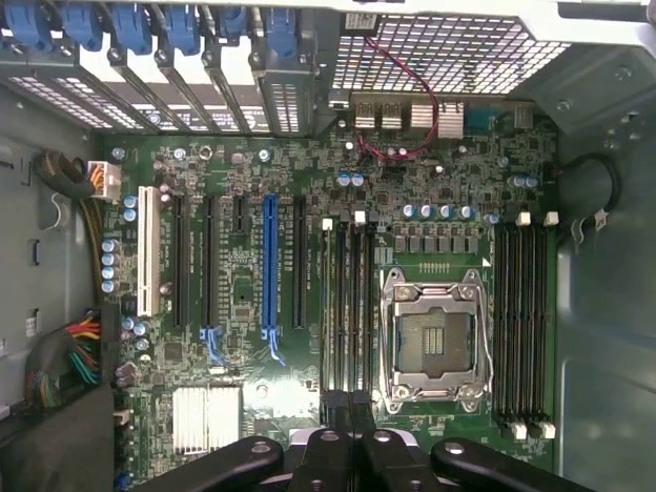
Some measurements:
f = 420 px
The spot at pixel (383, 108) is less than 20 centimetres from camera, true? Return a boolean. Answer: false
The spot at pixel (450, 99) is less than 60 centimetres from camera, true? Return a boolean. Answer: true
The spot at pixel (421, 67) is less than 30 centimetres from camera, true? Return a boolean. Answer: true
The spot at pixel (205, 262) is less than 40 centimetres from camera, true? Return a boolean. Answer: true
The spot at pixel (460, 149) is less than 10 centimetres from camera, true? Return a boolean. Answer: false
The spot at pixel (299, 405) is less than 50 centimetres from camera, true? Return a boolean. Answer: true
